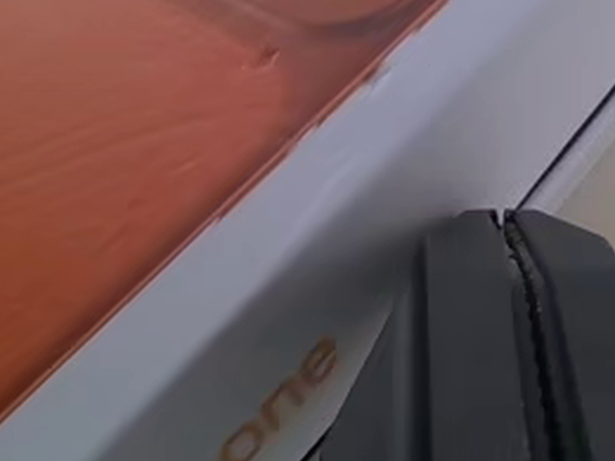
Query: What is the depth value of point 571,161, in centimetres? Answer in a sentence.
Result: The estimated depth of point 571,161 from the camera is 12.3 centimeters.
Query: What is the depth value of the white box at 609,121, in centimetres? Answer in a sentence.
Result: The estimated depth of the white box at 609,121 from the camera is 12.6 centimeters.
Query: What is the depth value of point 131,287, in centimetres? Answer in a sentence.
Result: The estimated depth of point 131,287 from the camera is 9.1 centimeters.
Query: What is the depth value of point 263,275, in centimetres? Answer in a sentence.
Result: The estimated depth of point 263,275 from the camera is 8.9 centimeters.
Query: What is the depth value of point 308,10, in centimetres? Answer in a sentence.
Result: The estimated depth of point 308,10 from the camera is 10.8 centimeters.
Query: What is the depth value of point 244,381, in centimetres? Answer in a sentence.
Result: The estimated depth of point 244,381 from the camera is 9.1 centimeters.
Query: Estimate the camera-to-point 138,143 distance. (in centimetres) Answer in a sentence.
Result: In camera coordinates, point 138,143 has a depth of 10.2 centimeters.
